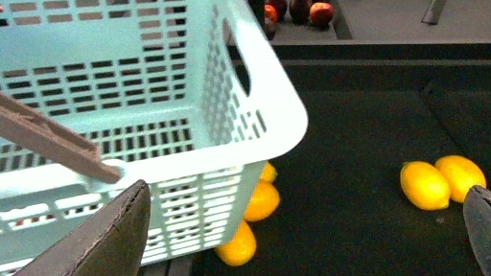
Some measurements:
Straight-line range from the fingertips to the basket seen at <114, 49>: 38.7 cm.
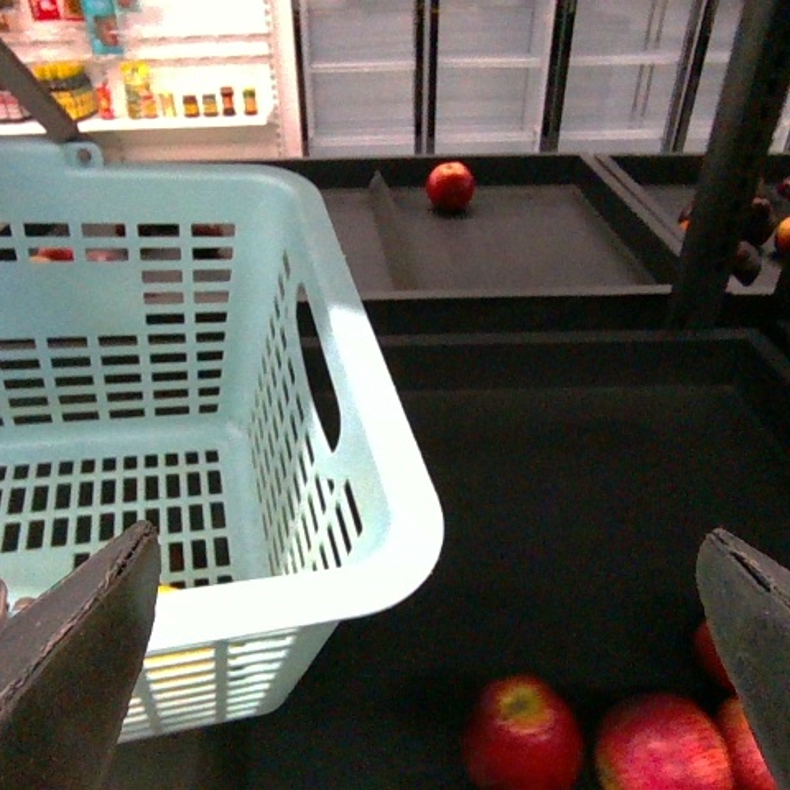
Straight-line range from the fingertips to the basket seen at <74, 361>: 39.3 cm.
